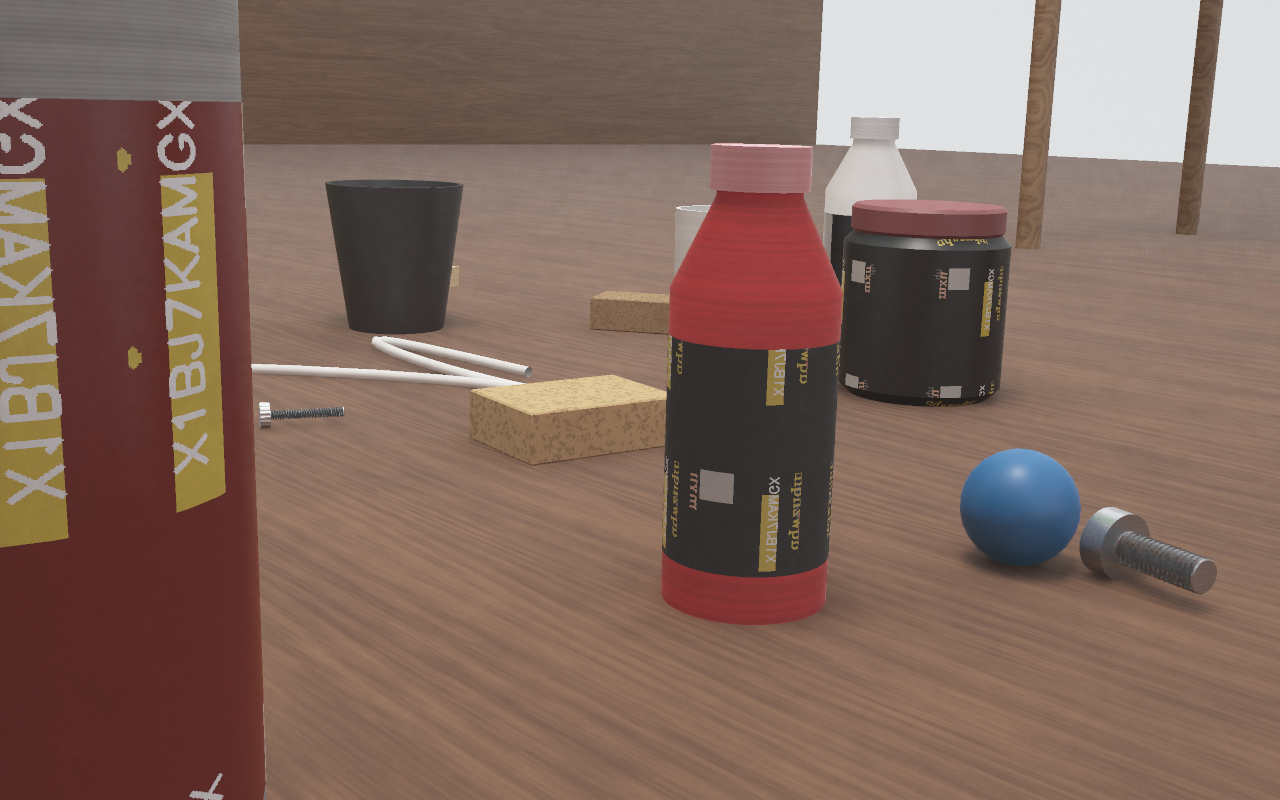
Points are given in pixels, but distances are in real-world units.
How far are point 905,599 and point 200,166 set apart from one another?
0.30 meters

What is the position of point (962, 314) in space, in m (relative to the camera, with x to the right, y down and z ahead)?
(0.166, -0.044, 0.703)

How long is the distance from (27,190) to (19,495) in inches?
1.50

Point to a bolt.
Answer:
(294, 414)

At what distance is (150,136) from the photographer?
0.18 metres

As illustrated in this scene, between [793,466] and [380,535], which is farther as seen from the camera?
[380,535]

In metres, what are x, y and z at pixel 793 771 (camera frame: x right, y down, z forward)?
(0.036, 0.087, 0.319)

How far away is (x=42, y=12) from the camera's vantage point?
163 mm

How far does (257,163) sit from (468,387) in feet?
8.36

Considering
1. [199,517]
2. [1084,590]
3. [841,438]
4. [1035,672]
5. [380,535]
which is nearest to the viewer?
[199,517]

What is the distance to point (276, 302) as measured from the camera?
1023 mm

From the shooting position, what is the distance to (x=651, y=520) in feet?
1.67

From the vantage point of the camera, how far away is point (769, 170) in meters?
0.39

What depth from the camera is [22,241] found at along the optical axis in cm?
16.6

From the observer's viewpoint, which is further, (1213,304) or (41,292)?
(1213,304)

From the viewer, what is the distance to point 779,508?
40.2cm

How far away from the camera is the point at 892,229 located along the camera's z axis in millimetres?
704

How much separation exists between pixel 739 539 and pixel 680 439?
0.03 metres
